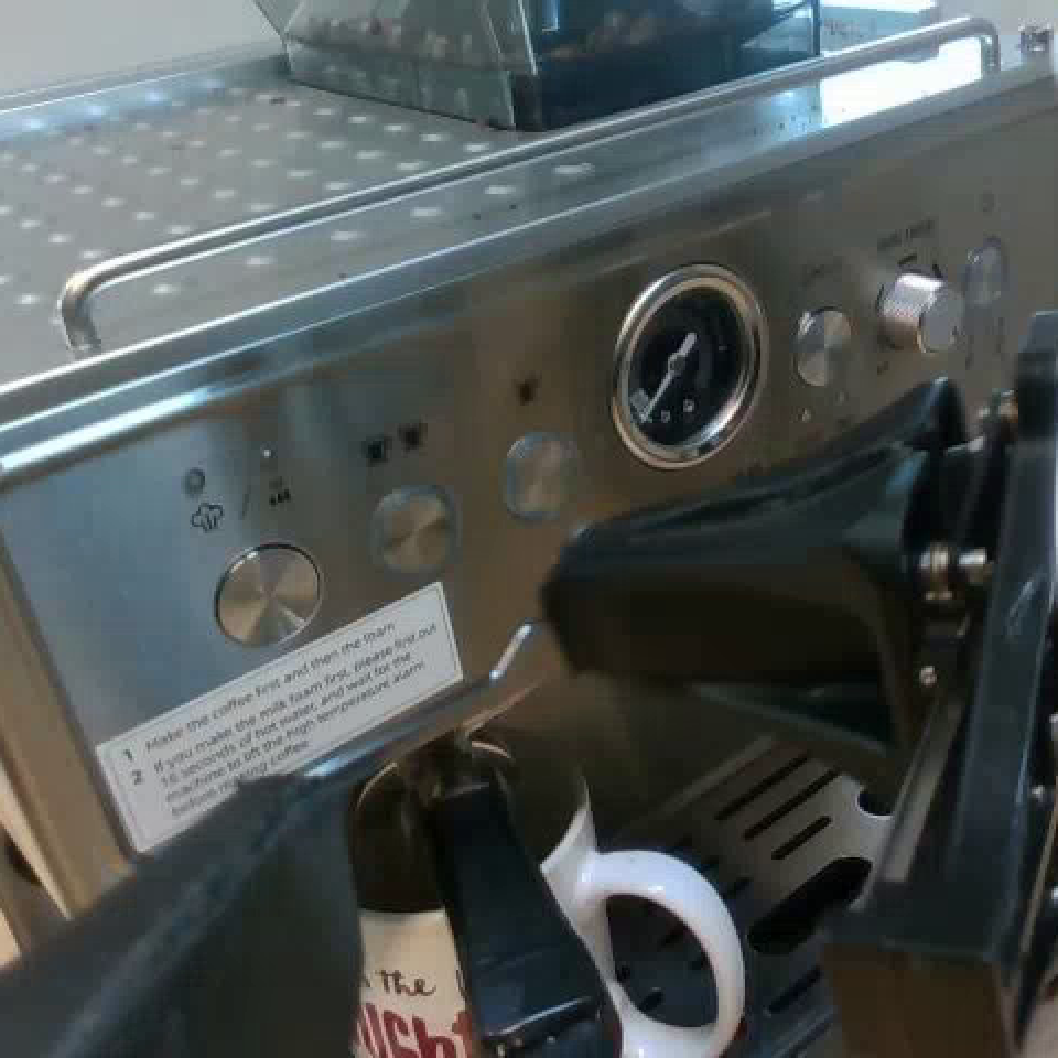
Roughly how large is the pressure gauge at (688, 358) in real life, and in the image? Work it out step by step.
Real span: about 4.5 cm
Edges: (680, 465), (696, 265)
Apparent span = sqrt((696 - 680)^2 + (465 - 265)^2) = 201 px
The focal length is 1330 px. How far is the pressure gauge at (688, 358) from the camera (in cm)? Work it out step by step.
Depth = focal length * real span / apparent span = 1330 * 4.5 / 201 = 29.8 cm
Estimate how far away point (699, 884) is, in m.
0.365
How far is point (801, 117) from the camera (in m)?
0.302
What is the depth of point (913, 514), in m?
0.193
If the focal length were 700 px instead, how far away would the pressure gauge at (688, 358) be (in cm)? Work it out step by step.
Depth = focal length * real span / apparent span = 700 * 4.5 / 201 = 15.7 cm
